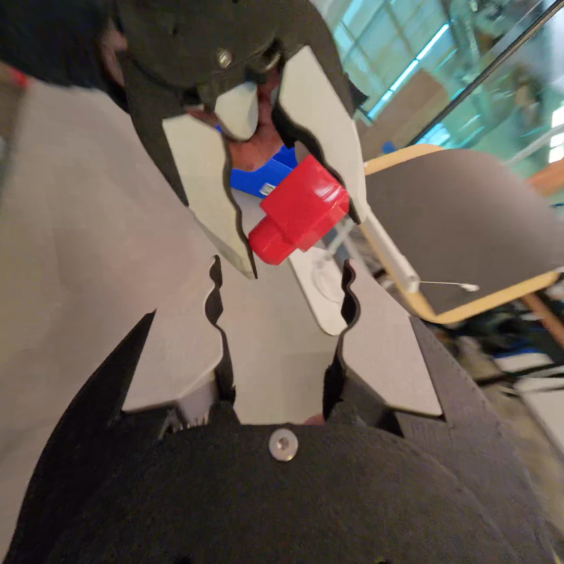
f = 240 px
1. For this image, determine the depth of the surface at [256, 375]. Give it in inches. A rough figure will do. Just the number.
12
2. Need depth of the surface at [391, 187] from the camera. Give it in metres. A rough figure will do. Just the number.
0.44
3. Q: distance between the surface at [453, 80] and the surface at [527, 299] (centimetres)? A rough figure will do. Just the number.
562
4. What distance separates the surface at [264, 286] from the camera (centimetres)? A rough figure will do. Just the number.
41
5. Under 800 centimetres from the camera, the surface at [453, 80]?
yes
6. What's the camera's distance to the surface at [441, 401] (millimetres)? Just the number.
62
